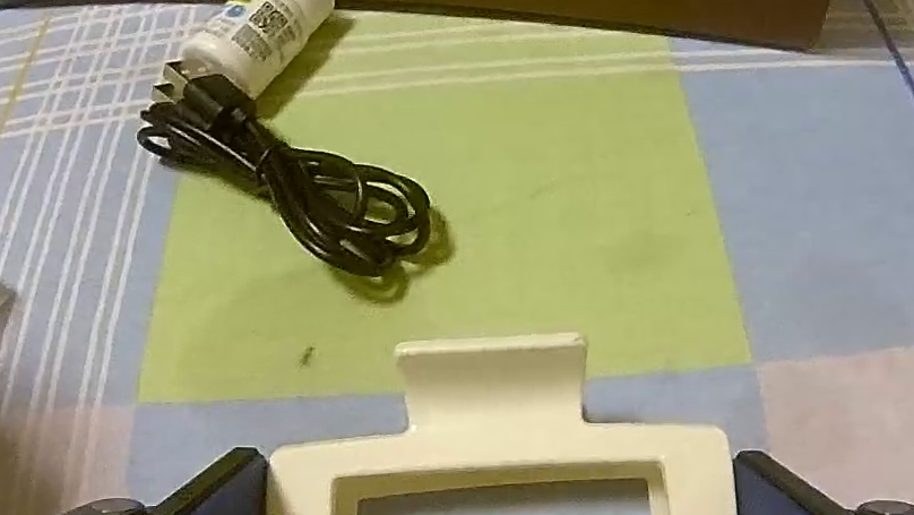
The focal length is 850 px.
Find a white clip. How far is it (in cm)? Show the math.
Pixel: (490, 409)
Opposite edges: (269, 485), (729, 454)
Span in pixels = √((729 − 269)² + (485 − 454)²) = 461 px
Actual span ≈ 7.6 cm
Distance from the camera = focal length × actual span / span in pixels = 850 × 7.6 / 461 = 14.0 cm
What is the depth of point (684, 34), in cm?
25.2
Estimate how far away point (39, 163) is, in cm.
23.8
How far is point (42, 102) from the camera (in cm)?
25.4
